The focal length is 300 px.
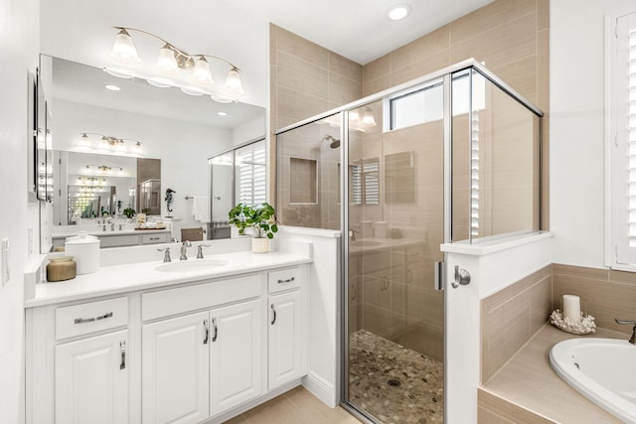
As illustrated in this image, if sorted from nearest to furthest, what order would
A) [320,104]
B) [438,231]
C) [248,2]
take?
[438,231] < [248,2] < [320,104]

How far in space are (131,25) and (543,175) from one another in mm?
2896

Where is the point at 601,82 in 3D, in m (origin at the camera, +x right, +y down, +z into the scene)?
(1.73, -0.79, 1.84)

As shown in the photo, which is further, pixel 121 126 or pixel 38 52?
pixel 121 126

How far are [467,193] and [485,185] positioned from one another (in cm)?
16

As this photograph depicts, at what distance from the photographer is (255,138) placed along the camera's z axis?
247 centimetres

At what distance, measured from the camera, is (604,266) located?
185 centimetres

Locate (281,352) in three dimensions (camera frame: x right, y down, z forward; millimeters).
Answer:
(-238, 919, 1983)

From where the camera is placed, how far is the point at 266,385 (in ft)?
6.23

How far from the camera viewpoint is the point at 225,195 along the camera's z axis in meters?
2.32

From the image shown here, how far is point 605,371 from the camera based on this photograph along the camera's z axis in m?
1.60

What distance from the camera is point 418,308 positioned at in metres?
1.95

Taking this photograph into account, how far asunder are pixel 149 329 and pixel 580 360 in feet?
7.27

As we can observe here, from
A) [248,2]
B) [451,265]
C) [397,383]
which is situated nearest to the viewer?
[451,265]

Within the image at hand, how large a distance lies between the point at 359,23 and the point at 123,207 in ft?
7.59

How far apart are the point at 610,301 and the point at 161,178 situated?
2962 millimetres

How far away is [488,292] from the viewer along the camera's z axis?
1340 millimetres

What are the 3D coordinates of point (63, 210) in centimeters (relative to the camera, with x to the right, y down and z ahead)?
(-147, -1, 174)

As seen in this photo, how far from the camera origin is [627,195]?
1.75 meters

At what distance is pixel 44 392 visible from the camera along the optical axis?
1.22 meters

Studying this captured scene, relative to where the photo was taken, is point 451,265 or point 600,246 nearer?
point 451,265

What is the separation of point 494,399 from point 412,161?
122 centimetres

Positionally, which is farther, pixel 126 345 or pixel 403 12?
pixel 403 12
